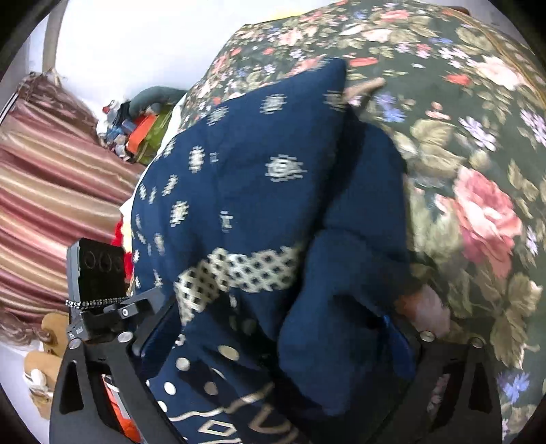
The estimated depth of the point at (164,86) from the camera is 1.16 m.
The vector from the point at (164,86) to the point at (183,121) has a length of 1.22 m.
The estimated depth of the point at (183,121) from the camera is 0.47 m.
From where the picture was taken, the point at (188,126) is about 0.42 m away.
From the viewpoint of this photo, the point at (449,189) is 0.07 m away.
